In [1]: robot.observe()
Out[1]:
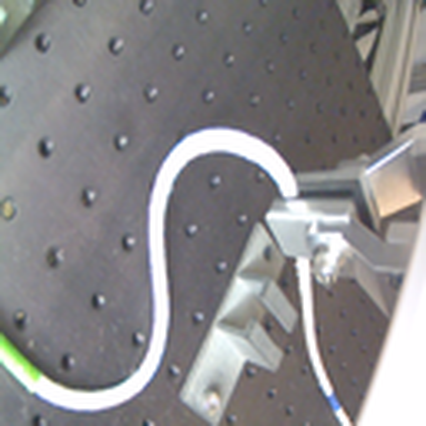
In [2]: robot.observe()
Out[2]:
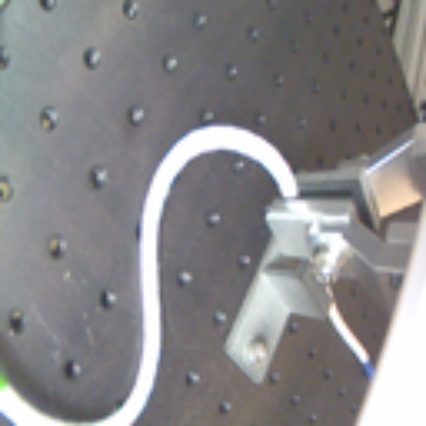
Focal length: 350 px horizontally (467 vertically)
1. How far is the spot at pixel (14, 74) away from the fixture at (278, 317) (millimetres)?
148mm.
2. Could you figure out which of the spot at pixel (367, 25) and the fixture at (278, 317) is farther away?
The spot at pixel (367, 25).
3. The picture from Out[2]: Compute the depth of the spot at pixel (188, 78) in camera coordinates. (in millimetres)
149mm.
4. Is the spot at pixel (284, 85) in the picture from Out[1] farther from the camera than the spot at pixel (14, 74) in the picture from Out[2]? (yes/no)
Yes.
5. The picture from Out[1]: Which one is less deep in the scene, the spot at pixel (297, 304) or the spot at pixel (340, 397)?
The spot at pixel (297, 304).
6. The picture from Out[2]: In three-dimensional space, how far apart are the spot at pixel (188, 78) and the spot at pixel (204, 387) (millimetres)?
105mm.
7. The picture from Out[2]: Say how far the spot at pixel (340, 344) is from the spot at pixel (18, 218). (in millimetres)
203mm.
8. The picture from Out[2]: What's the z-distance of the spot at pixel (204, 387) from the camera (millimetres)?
153mm.
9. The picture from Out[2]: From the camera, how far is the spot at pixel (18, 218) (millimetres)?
107mm.
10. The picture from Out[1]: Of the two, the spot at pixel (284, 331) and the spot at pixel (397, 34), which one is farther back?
The spot at pixel (397, 34).
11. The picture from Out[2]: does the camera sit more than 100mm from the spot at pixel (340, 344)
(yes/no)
Yes.
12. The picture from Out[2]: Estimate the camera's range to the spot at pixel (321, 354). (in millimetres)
207mm.
